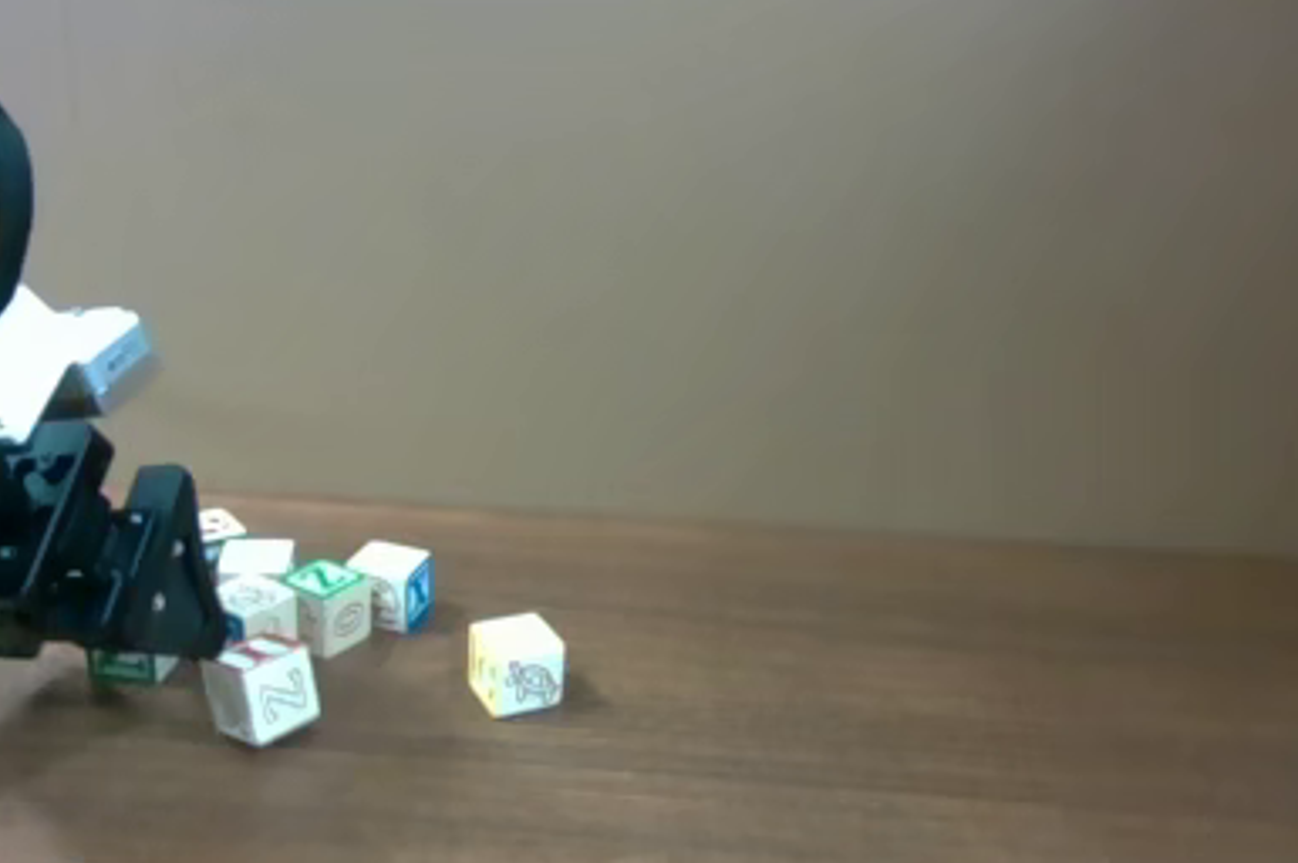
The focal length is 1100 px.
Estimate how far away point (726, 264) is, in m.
0.59
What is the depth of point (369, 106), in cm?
54.9
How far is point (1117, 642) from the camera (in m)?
0.55
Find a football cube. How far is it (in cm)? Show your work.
Location: (396, 564)
Opposite edges: (382, 545), (420, 624)
Apparent span = √((420 − 382)² + (624 − 545)²) = 88 px
Actual span ≈ 4.0 cm
Depth = focal length × actual span / apparent span = 1100 × 4.0 / 88 = 50.0 cm
